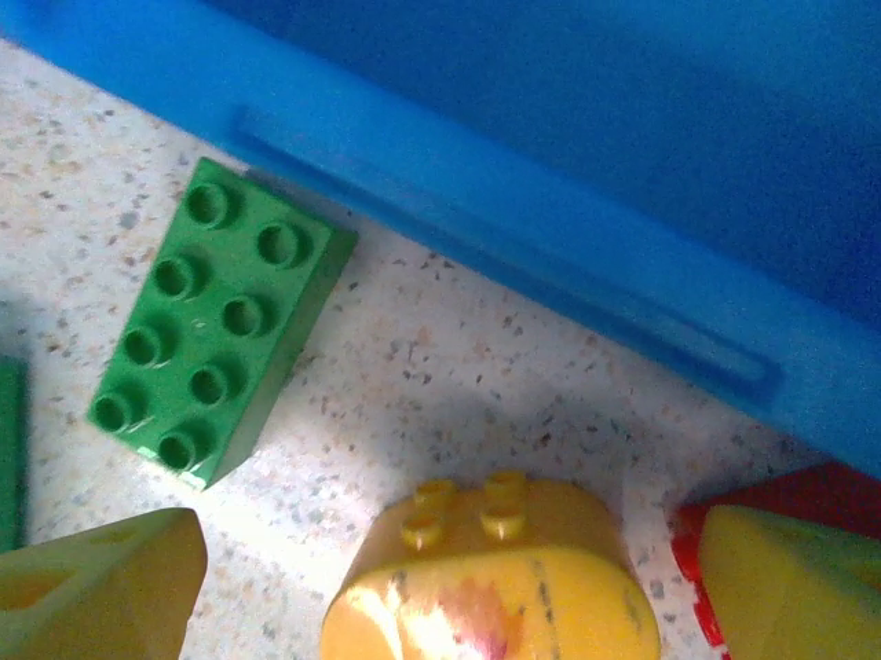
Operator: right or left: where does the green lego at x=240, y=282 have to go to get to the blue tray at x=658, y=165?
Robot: Right
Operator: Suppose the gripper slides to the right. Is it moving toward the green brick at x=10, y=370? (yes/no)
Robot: No
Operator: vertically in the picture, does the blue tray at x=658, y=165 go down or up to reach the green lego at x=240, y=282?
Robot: Down
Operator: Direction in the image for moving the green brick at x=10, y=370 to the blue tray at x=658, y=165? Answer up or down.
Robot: Up
